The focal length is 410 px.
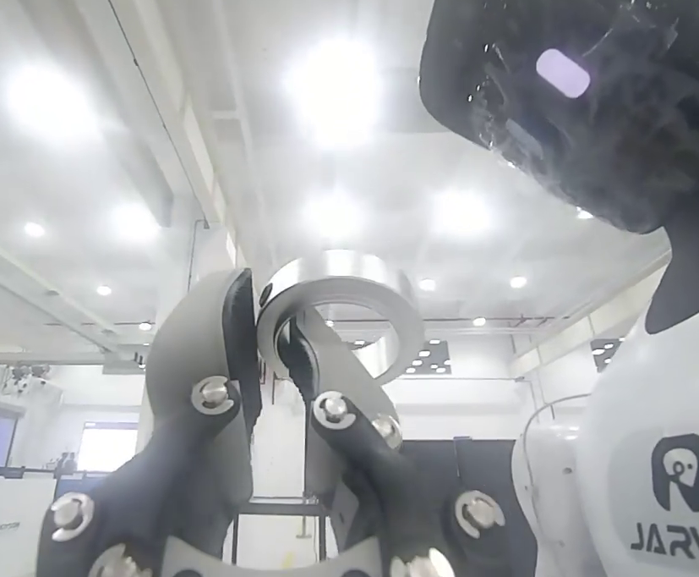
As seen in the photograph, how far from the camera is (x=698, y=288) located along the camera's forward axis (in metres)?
0.23

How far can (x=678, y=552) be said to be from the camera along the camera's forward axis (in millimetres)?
171

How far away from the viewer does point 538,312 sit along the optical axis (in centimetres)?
783.7

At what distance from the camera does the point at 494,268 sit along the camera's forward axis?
6871mm

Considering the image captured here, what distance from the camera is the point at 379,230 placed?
6.00 metres

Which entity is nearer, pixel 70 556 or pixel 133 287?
pixel 70 556

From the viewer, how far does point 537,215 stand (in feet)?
19.64

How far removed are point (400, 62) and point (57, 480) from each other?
575.1 cm

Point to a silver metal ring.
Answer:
[345, 295]

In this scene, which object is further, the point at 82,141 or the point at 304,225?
the point at 304,225

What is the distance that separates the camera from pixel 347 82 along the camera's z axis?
4.12 m

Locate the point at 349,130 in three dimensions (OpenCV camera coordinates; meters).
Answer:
(-0.006, -1.727, 4.579)

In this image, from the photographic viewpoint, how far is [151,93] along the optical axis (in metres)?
3.38

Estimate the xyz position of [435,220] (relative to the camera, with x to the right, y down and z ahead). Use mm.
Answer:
(1172, -936, 5935)

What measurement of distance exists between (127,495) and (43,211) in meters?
5.65

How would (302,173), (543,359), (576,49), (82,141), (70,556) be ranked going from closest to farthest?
1. (70,556)
2. (576,49)
3. (82,141)
4. (302,173)
5. (543,359)

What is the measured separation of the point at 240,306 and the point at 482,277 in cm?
723.4

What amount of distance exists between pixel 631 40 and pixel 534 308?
815.4 centimetres
